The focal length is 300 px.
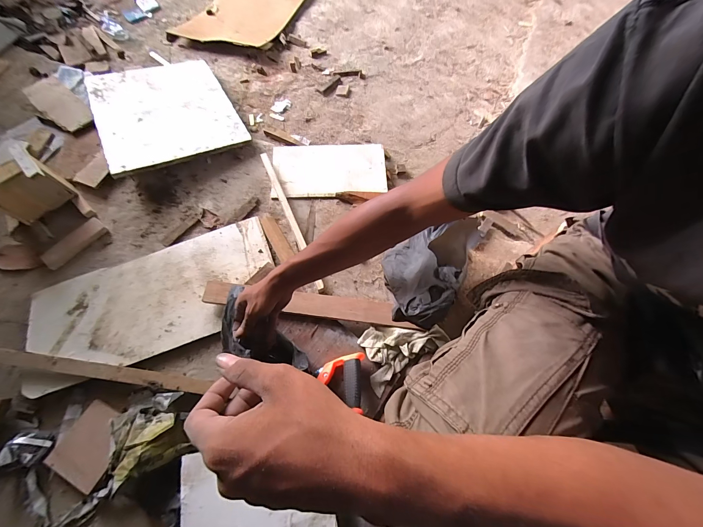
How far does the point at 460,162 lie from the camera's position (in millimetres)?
300

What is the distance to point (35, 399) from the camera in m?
0.60

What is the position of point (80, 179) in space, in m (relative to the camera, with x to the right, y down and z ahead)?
(-0.749, -0.231, 0.822)

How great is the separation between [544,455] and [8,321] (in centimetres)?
105.0

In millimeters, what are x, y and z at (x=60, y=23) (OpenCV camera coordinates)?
(-1141, -939, 1163)

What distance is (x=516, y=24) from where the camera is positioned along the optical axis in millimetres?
1304

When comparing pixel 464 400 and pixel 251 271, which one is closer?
pixel 464 400

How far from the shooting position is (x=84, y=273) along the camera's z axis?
2.403 feet

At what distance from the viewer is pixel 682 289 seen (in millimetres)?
194

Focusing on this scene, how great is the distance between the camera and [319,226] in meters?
0.80

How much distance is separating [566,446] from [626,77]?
0.21 metres

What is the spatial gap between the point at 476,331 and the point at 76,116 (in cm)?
126.0

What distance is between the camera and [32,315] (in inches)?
26.81

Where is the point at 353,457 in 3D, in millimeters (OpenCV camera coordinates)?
(1, 103, 157)

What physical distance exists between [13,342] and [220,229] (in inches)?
20.18

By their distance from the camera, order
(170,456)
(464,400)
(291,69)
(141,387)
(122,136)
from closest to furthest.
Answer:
1. (464,400)
2. (170,456)
3. (141,387)
4. (122,136)
5. (291,69)

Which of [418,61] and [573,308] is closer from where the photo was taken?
[573,308]

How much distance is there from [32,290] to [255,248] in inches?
21.10

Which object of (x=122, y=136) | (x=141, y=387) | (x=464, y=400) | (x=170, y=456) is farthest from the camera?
(x=122, y=136)

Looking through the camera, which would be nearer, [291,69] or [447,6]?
[291,69]

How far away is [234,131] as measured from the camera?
89.7cm

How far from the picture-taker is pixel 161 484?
0.57 meters

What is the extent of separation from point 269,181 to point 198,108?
0.34 m
